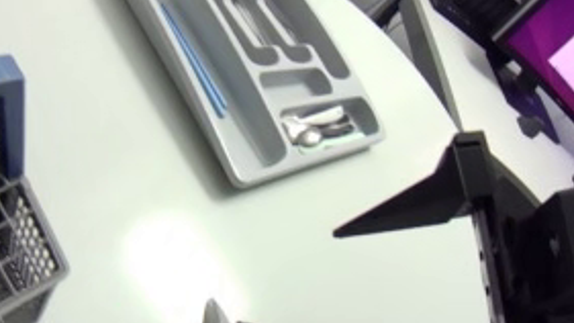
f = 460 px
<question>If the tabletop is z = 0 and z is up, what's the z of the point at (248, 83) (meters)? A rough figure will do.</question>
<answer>Relative to the tabletop, the height of the point at (248, 83) is 0.04 m.</answer>
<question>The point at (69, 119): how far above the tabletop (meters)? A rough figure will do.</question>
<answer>Relative to the tabletop, the height of the point at (69, 119) is 0.00 m.</answer>
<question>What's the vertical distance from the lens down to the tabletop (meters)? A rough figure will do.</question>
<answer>The lens's height over the tabletop is 0.36 m.</answer>
